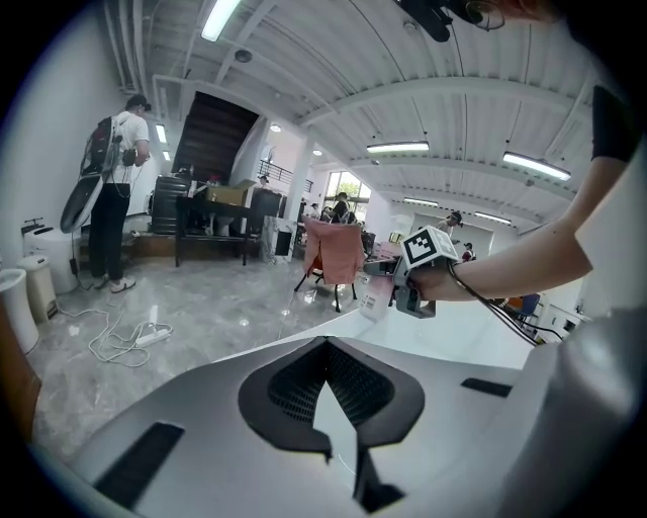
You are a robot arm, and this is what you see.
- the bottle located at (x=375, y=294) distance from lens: 34.9 cm
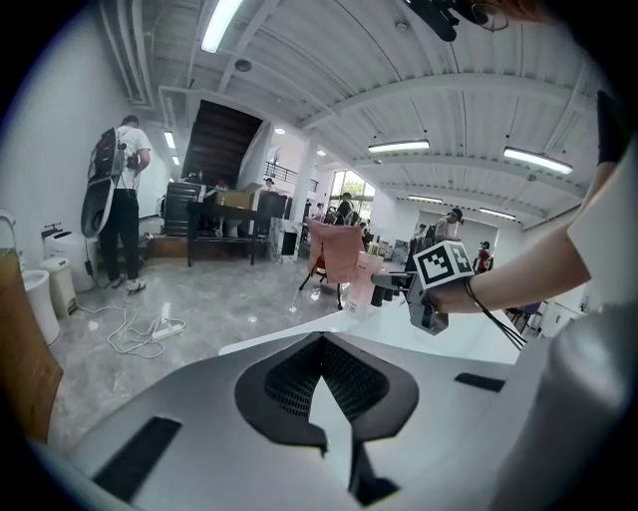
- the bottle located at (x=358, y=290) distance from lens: 40.9 cm
